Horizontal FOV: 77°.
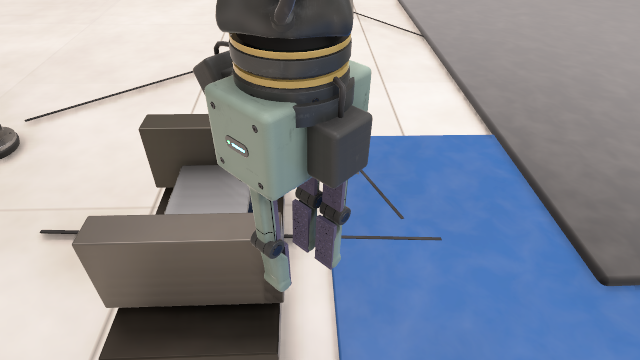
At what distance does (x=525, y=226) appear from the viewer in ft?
1.880

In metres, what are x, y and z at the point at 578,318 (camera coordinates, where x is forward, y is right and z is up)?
(0.459, 0.295, -0.158)

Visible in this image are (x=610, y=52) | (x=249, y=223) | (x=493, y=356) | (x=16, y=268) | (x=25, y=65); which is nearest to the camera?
(x=249, y=223)

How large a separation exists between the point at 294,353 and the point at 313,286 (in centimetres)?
8.8

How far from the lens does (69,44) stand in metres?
1.105

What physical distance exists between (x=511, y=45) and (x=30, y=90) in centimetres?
120.2

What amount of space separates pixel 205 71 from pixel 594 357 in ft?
1.555

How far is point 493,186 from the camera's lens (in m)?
0.642

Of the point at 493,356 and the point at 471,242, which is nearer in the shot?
the point at 493,356

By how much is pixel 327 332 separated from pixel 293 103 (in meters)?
0.327

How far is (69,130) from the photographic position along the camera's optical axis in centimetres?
76.4

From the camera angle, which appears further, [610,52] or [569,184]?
[610,52]

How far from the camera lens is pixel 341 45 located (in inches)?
7.62

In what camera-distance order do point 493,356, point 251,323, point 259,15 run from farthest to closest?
point 493,356 → point 251,323 → point 259,15

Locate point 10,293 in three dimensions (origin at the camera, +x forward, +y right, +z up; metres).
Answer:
(0.481, -0.371, -0.136)

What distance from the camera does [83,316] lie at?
1.505 ft

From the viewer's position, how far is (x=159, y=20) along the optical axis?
127.7 centimetres

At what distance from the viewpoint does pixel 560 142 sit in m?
0.728

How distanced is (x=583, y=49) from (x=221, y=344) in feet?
3.928

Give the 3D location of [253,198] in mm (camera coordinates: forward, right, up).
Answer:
(247, -41, -11)

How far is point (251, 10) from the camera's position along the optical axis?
174 mm

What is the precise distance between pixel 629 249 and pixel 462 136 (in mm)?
318
